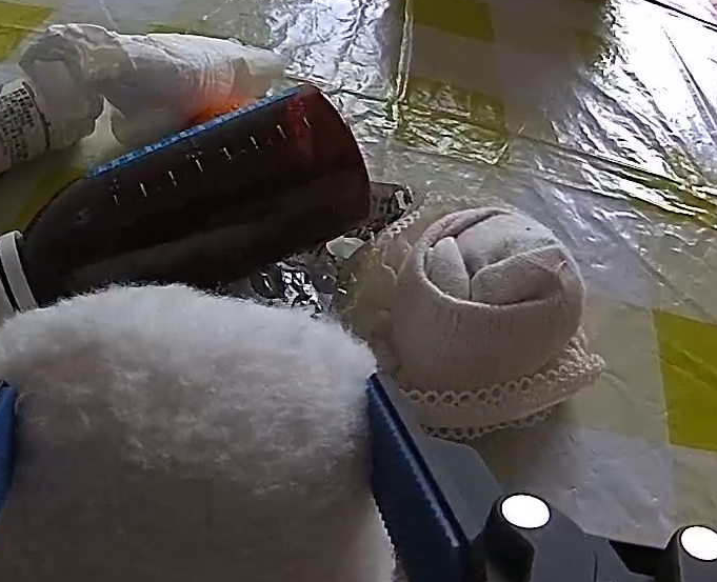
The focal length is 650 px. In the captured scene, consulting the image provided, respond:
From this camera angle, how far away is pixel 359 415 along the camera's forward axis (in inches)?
4.46

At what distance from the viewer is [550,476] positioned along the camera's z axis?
177 millimetres

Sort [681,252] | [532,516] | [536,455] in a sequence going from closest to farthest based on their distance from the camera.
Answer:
[532,516] < [536,455] < [681,252]

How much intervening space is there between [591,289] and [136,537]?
0.179 meters

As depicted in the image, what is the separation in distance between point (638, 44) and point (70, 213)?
1.243 feet

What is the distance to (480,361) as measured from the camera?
156mm

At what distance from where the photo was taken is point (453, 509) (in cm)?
8.4

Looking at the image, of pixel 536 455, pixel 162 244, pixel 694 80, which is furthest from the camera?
pixel 694 80

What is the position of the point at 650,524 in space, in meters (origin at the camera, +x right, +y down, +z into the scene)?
(0.091, 0.069, 0.172)

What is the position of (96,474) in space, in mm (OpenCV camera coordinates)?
(-42, 32, 99)

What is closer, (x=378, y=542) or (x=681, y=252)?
(x=378, y=542)

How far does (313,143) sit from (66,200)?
0.064 metres

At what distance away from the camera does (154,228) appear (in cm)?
14.9

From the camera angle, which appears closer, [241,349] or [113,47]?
[241,349]

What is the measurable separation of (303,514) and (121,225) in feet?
0.274

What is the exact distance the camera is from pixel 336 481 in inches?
4.22

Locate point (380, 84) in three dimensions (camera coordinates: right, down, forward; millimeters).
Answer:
(12, -92, 283)

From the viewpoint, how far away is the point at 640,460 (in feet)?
0.607

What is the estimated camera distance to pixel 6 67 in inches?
9.55

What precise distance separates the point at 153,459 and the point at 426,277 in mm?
87

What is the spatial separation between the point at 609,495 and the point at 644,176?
0.163 meters

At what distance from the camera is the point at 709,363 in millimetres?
216

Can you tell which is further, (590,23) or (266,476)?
(590,23)
